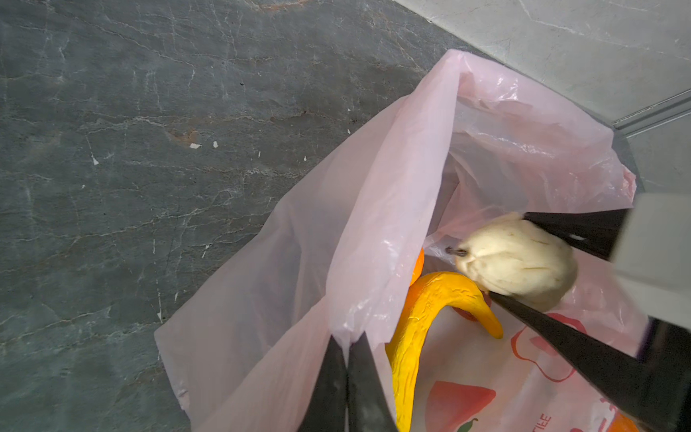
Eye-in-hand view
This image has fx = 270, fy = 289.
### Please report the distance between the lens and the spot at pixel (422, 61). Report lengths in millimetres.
Approximately 345 mm

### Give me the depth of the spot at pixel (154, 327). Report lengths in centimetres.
Approximately 17.0 cm

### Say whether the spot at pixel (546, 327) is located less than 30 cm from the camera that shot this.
Yes

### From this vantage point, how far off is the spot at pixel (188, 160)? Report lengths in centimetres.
Approximately 19.9 cm

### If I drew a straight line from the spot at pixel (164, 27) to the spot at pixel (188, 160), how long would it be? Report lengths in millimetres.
Approximately 113 mm

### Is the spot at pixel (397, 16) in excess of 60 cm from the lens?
No

